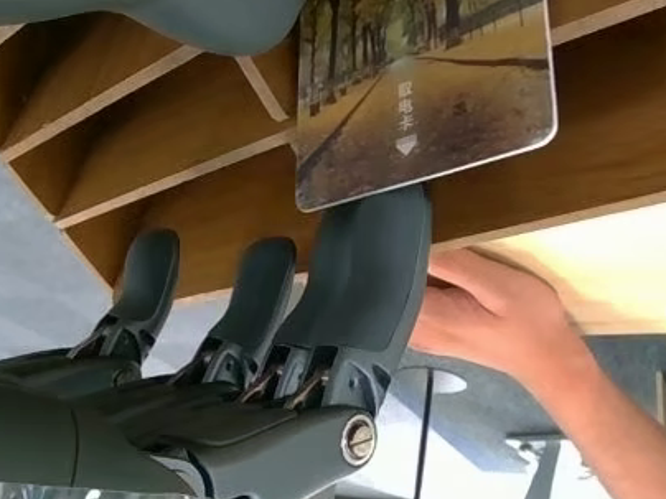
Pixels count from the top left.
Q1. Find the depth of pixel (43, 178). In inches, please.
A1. 7.9 inches

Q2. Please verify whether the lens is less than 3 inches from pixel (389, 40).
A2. no

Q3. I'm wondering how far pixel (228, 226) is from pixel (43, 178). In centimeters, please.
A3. 5.5 centimeters

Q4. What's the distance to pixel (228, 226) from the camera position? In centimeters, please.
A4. 19.8 centimeters

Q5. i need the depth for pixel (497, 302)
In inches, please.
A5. 15.5 inches

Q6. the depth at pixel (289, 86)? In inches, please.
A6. 5.9 inches

